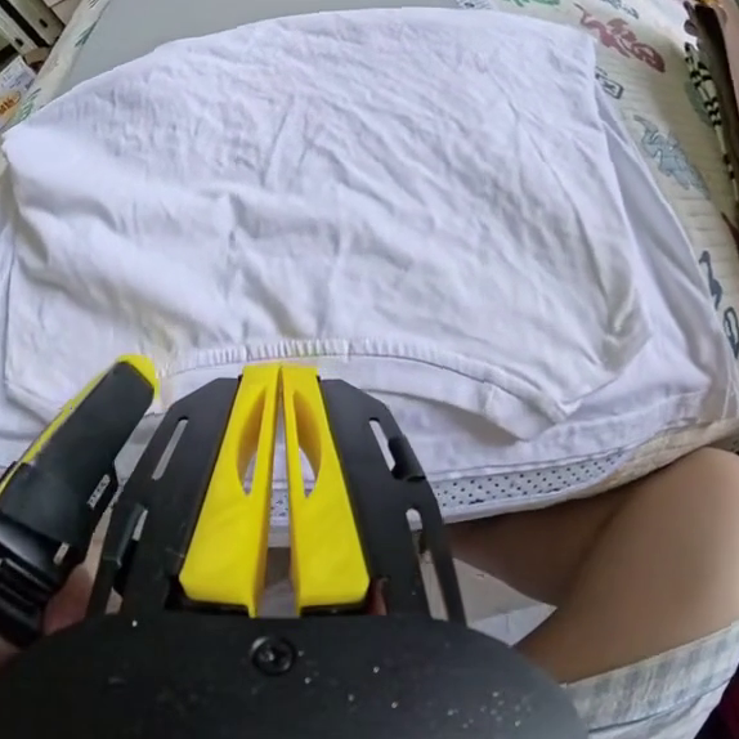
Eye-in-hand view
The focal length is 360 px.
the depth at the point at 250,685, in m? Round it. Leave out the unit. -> 0.04
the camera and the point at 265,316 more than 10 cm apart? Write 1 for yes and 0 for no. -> 1
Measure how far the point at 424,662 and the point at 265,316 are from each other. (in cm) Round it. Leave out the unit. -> 21
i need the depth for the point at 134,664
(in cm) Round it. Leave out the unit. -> 3
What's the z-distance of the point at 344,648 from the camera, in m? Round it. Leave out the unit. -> 0.05
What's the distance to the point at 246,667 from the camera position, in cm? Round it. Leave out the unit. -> 4
